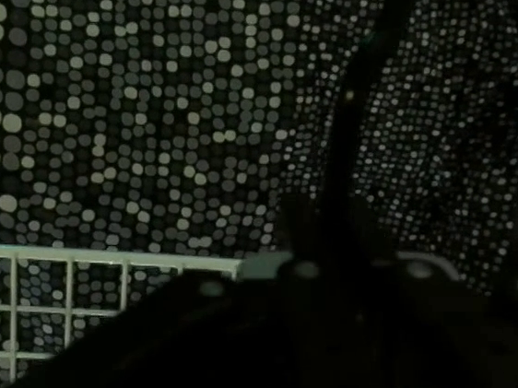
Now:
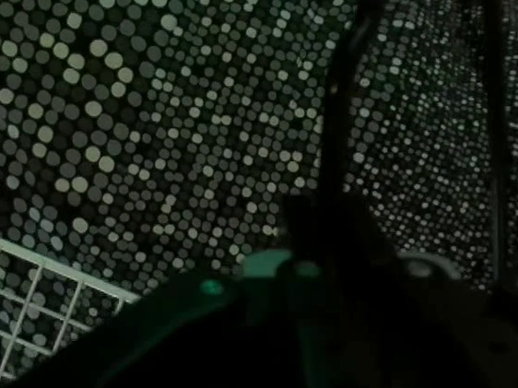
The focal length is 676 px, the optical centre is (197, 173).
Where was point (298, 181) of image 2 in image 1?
[234, 69]
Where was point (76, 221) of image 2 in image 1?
[2, 200]
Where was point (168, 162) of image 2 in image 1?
[82, 98]
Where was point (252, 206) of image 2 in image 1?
[193, 117]
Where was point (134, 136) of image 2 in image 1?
[32, 81]
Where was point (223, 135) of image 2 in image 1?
[135, 47]
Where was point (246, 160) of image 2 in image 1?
[170, 67]
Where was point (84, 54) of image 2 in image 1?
out of view
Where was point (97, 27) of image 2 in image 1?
out of view
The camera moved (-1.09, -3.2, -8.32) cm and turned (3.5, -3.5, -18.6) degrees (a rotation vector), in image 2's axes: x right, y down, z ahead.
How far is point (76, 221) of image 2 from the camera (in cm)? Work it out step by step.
In image 1: (2, 200)
Lens distortion: small
Corrected for the turn = (2, 200) rotated by (-3.5, 3.5, 18.6) degrees = (40, 184)
Disparity in y = 184 - 221 = -37 px
Pixels from centre = 184 - 173 = 11 px
Depth = (focal length · move down - pixels from centre · move ahead) / disparity = (676 · (-3.2) - 11 · (-8.32)) / (-37) = (-2163.2 - (-91.52)) / (-37) = -2071.68 / (-37) = 56.0 cm
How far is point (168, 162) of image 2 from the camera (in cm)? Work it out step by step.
In image 1: (82, 98)
Lens distortion: small
Corrected for the turn = (82, 98) rotated by (-3.5, 3.5, 18.6) degrees = (147, 114)
Disparity in y = 114 - 162 = -48 px
Pixels from centre = 114 - 173 = -59 px
Depth = (focal length · move down - pixels from centre · move ahead) / disparity = (676 · (-3.2) - (-59) · (-8.32)) / (-48) = (-2163.2 - 490.88) / (-48) = -2654.08 / (-48) = 55.3 cm
